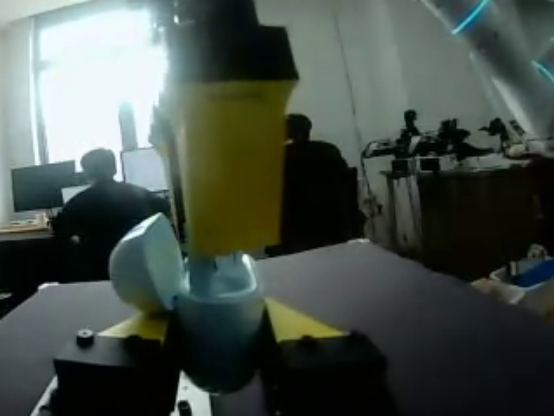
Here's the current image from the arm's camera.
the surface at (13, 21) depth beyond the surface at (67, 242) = 0.71 m
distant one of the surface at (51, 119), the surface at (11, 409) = the surface at (51, 119)
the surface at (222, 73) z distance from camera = 0.07 m
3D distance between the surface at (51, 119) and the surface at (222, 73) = 3.19 m
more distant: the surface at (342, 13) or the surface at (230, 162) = the surface at (342, 13)
